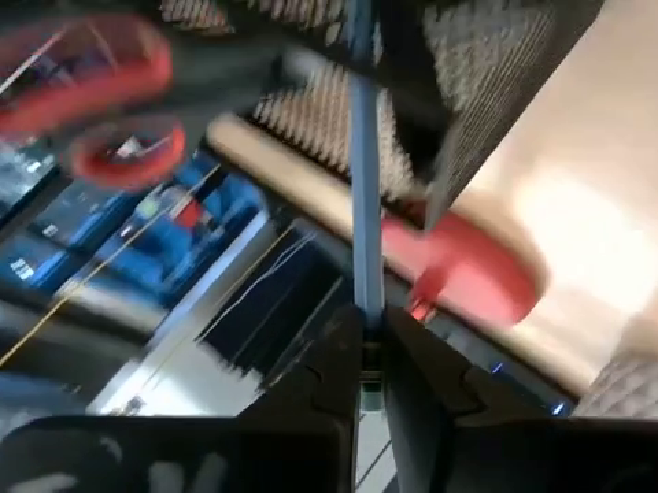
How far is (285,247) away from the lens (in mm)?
4798

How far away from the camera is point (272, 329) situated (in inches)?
188.70

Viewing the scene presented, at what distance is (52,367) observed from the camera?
391.0 cm

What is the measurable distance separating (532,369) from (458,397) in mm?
503

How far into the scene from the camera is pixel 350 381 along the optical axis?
0.223 ft

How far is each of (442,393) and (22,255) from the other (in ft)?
13.76

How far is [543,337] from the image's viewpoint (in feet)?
1.39

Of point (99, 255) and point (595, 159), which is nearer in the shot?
point (595, 159)

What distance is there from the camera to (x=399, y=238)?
0.39 m

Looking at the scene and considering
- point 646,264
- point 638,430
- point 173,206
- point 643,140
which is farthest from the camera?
point 173,206

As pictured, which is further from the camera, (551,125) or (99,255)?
(99,255)

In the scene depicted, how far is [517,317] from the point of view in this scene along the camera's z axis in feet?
1.15

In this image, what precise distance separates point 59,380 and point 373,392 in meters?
4.73

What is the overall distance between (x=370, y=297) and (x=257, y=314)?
476.1cm

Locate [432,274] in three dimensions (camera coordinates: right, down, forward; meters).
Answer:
(0.093, 0.025, 0.397)

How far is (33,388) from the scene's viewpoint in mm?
3843

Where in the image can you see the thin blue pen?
(359, 178)

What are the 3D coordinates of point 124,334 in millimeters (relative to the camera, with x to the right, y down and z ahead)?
(-1960, 846, 4220)
